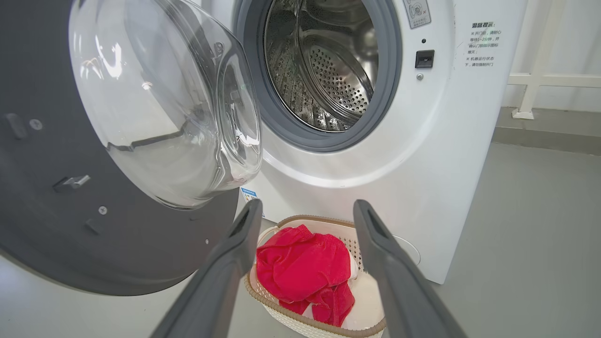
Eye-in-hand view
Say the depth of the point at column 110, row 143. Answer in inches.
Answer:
8.1
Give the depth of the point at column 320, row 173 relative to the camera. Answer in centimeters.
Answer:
54.6
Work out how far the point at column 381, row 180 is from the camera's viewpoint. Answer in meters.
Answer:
0.441
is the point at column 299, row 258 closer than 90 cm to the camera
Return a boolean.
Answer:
True
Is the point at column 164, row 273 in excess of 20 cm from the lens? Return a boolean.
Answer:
True
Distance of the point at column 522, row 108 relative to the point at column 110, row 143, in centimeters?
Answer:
142.2
